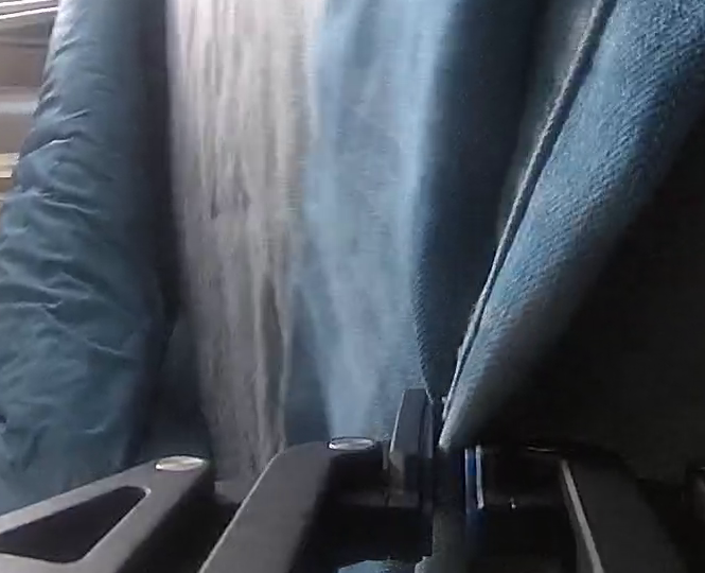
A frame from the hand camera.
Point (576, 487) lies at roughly 9 cm from the camera.
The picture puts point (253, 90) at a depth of 44 cm.
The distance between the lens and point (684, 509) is 8 cm.
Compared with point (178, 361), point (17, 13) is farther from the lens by 95 cm.
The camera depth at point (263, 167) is 43 cm.
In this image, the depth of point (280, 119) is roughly 37 cm.
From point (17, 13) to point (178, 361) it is 138 cm.
